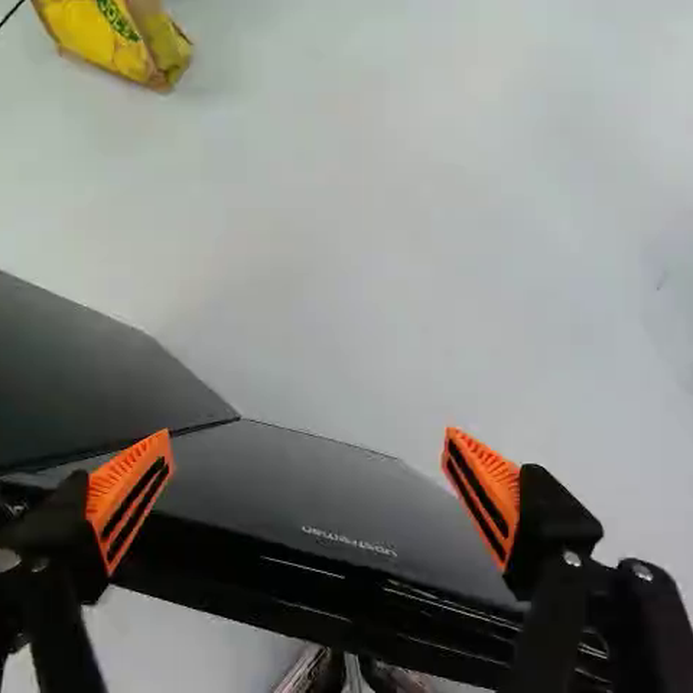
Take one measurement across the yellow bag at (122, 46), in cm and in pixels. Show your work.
Real size ≈ 43.7 cm
Edges: (58, 46), (191, 46)
Apparent size = 191 - 58 = 133 px
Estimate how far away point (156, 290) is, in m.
1.05
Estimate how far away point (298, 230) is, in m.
1.07
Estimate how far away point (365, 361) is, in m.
1.01
